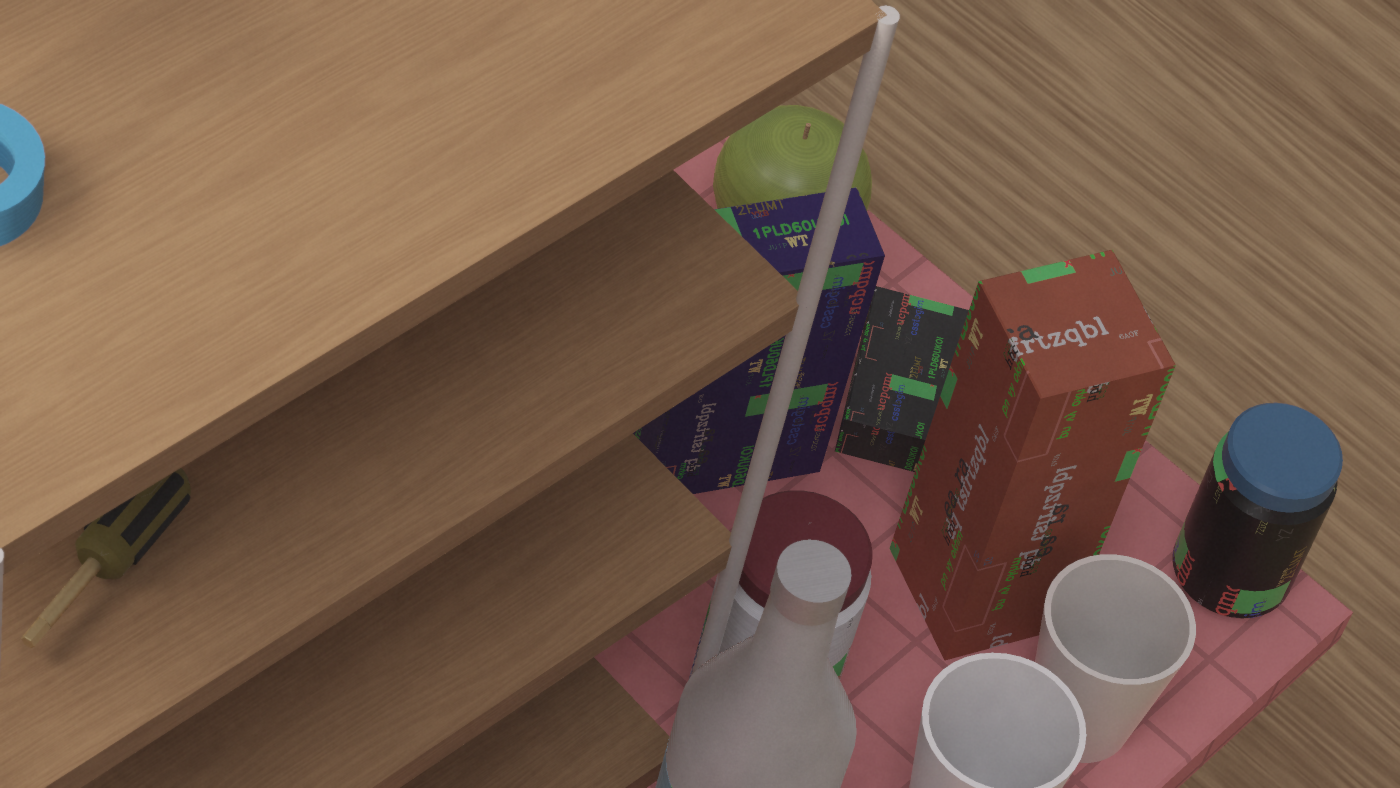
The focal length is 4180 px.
Q1. Which object lies further away from the lens, the surface at (1307, 399) or the screwdriver at (117, 543)?
A1. Probably the surface at (1307, 399).

Q2. How far into the scene is the box at (1028, 447), counting from the camera?
A2. It's about 187 cm away.

Q3. How far is the screwdriver at (117, 543) away from the box at (1028, 447)?
A3. 50 cm

